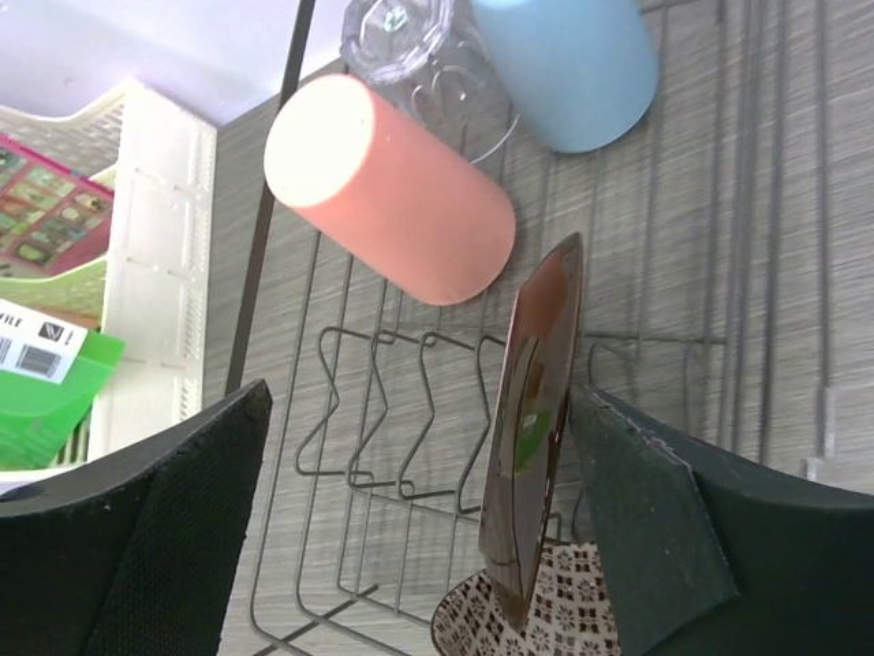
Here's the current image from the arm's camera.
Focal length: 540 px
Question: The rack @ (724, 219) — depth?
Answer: 28.0 cm.

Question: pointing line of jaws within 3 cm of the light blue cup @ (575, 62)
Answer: Nope.

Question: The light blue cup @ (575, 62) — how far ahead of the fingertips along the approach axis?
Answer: 16.6 cm.

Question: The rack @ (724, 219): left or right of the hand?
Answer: Right.

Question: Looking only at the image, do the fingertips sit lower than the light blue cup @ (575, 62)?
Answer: Yep.

